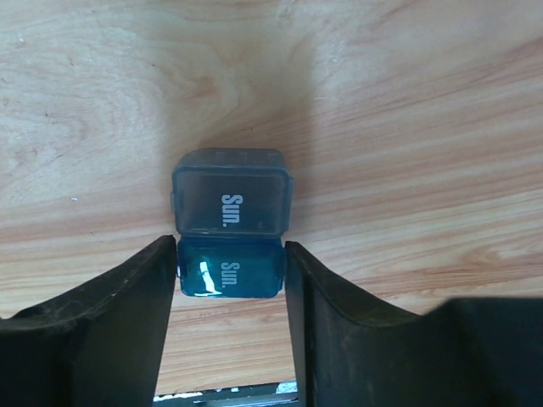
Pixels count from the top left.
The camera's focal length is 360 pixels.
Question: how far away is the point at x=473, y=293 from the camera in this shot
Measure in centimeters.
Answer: 18.3 cm

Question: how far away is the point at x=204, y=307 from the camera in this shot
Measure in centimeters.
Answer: 17.8 cm

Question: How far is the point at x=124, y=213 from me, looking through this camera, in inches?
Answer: 5.8 in

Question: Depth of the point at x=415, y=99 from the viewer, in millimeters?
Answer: 131 mm

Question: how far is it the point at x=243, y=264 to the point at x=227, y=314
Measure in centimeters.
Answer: 6.3 cm

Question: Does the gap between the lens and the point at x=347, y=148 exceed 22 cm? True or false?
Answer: false

